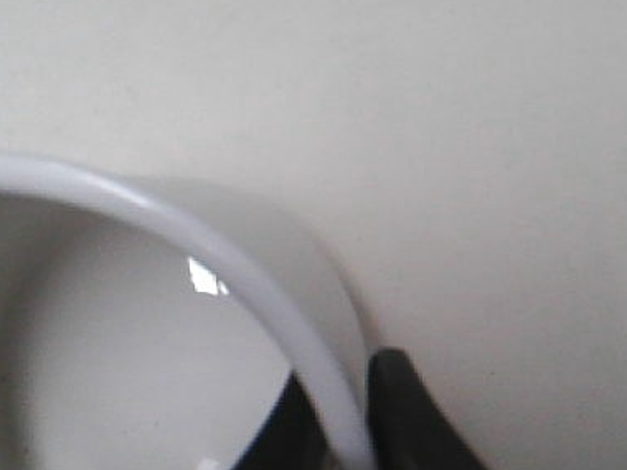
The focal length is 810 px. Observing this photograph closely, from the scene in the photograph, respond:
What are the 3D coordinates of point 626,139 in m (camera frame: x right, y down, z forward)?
(0.078, -0.024, 0.200)

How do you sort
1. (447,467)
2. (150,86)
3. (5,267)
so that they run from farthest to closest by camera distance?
(150,86), (5,267), (447,467)

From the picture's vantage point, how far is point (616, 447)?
19.8 cm

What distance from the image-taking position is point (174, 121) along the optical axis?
19.5cm

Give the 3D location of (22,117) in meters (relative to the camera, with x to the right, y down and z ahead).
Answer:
(-0.068, -0.028, 0.194)

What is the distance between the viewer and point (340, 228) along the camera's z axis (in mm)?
197

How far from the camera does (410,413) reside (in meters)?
0.095

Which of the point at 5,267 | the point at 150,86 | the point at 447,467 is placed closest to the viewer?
the point at 447,467

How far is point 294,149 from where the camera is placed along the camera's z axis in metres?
0.197

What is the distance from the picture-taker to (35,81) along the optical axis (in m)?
0.194

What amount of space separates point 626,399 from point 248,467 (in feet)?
0.461

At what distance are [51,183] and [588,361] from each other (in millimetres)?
148

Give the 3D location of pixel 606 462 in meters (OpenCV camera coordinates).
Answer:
(0.071, 0.055, 0.198)

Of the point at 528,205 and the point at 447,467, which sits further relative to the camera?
the point at 528,205

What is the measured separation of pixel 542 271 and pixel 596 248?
1.5 cm

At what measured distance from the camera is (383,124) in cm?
19.8

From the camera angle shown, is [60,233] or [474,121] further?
[474,121]

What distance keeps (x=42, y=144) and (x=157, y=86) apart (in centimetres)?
3.0

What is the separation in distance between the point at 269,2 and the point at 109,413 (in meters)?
0.102

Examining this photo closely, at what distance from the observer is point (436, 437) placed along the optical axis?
90mm

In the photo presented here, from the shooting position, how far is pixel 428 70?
0.652 feet

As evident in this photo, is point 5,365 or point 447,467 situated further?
point 5,365

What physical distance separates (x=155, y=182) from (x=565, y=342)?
0.106 m
